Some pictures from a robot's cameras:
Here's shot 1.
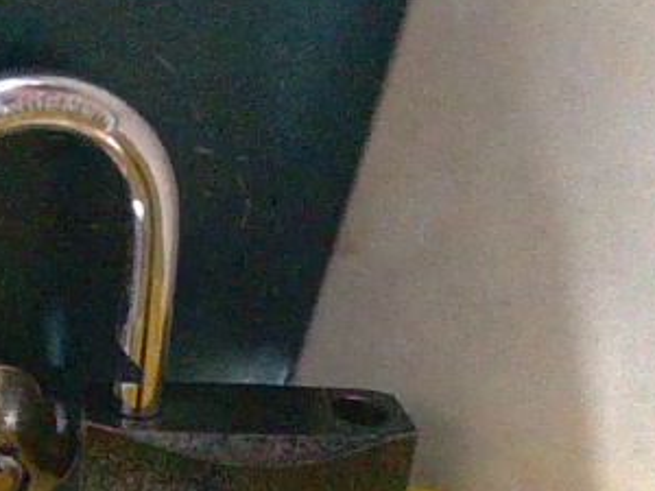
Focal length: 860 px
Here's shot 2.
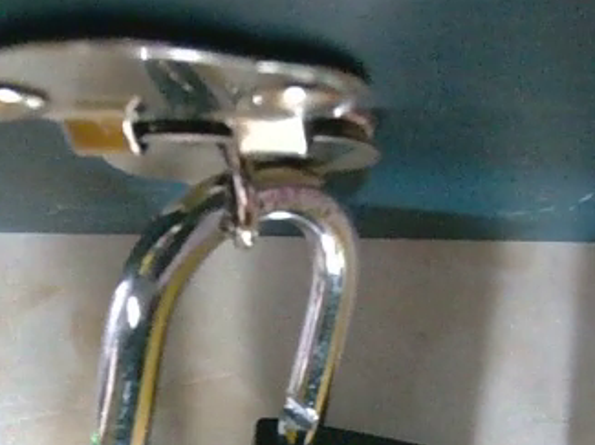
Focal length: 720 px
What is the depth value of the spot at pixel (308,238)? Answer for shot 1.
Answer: 10.3 centimeters
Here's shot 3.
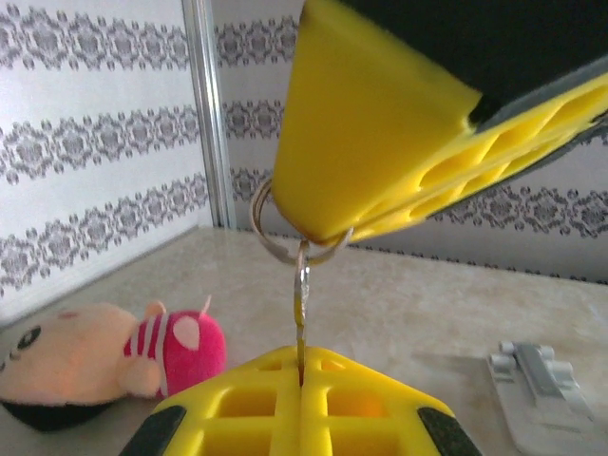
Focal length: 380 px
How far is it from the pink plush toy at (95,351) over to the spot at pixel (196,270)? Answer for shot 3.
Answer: 29.5 centimeters
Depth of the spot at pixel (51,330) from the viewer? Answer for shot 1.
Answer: 9.0 centimeters
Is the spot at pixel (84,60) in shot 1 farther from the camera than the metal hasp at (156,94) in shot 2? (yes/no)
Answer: yes
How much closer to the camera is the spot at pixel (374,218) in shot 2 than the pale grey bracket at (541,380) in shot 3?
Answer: 21.7 centimeters
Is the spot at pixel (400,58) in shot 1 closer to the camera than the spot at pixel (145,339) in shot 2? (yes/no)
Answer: no
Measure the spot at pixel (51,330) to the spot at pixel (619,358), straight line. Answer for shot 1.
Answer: 5.6 centimeters
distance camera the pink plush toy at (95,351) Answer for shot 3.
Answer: 29.7 centimeters
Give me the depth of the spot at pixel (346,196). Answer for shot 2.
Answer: 8.0 centimeters
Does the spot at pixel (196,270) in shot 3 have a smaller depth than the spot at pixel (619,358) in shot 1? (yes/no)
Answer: no
